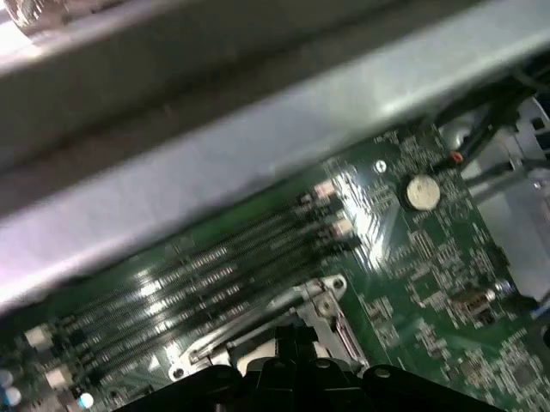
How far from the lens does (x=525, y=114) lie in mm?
216

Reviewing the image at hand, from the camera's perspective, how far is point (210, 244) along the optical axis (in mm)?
179

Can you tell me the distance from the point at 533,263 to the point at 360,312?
127 mm

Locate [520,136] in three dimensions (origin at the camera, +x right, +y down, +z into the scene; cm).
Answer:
(16.4, -4.9, 22.5)

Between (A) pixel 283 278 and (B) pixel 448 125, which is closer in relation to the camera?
(A) pixel 283 278

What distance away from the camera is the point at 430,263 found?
0.20 m

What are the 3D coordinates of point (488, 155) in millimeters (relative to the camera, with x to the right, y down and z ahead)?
(143, -36, 225)

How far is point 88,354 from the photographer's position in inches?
6.48

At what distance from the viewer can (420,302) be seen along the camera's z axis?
0.19 metres

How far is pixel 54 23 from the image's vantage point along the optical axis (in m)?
0.19

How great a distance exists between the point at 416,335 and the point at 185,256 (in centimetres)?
13.7

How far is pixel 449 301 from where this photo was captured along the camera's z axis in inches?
7.73

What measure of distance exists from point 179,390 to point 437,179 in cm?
17.5

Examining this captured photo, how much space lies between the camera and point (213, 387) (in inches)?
4.06

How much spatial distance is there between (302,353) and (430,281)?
0.346ft

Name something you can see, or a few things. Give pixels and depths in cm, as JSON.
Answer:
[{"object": "cpu", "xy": [259, 350], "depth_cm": 17.3}]

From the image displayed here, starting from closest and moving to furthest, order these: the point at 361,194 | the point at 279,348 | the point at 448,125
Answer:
the point at 279,348
the point at 361,194
the point at 448,125

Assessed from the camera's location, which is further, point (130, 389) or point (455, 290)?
point (455, 290)
